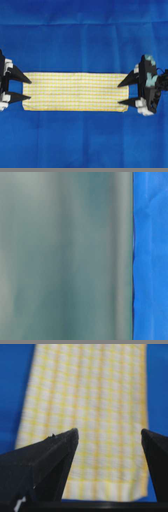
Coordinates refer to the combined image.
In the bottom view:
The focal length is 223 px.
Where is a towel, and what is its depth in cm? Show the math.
Position in the image: (87, 413)
Opposite edges: (20, 422), (146, 422)
Size in pixels = 146 - 20 = 126 px
Physical size ~ 13.9 cm
Depth = focal length * physical size / size in pixels = 223 * 13.9 / 126 = 24.6 cm
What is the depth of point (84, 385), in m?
0.259
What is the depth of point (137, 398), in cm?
27.0
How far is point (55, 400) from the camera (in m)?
0.245
